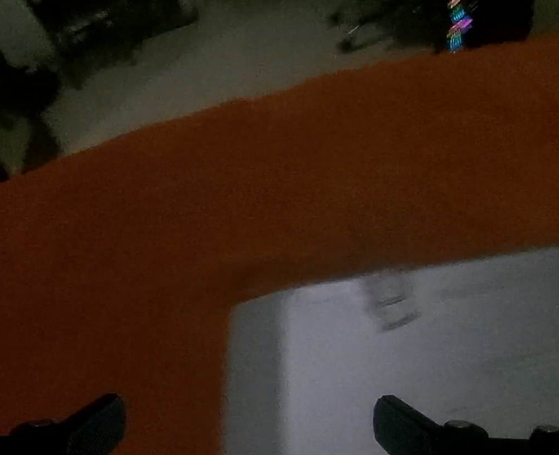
### Distance of the orange cloth @ 89,262 from the lens? (in millimetres) A rough figure will do. Don't use digits.
Three hundred ninety-four millimetres

### Tell me the distance from the viewpoint to pixel 357,253. (in millimetres) A rough figure will do. Don't use digits.
Three hundred forty-three millimetres

### Note to self: check how much farther pixel 101,202 is from the camera than pixel 456,248. (in millimetres) A rough figure will do. Don't use digits.
One hundred twenty-seven millimetres

